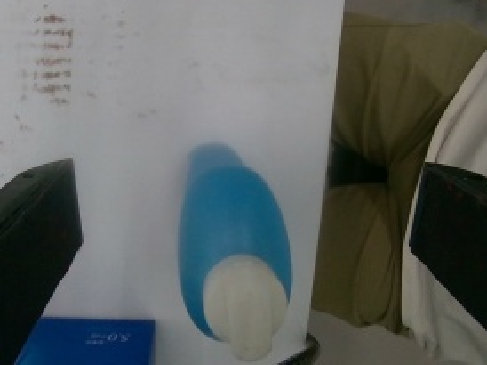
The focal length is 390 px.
Looking at the picture, what's the actual width of the white cap at pixel (244,291)? No need to be exact. Spell it out. Answer: three centimetres
how far away is the blue bottle at pixel (235,264) from the camera in this shot
No need to be exact. Spell it out. Answer: fifteen centimetres
